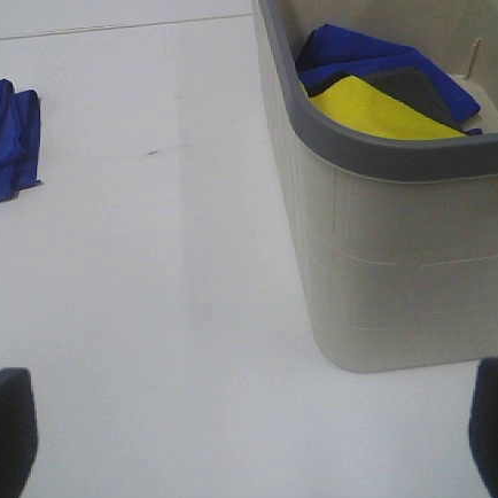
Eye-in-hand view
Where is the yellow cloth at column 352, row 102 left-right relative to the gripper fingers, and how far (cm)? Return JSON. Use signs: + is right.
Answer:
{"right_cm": 9.1}
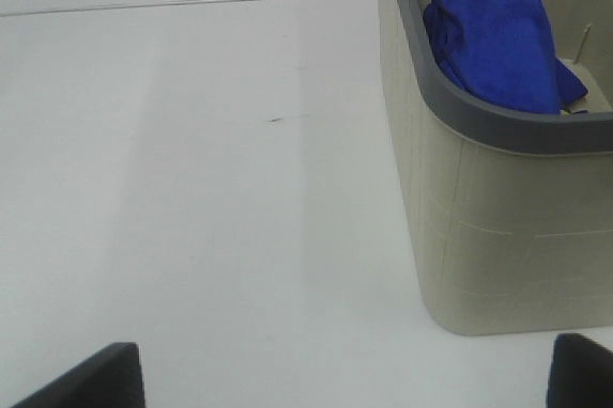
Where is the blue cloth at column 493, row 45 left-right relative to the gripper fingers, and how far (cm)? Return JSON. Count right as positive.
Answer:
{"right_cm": 12.6}
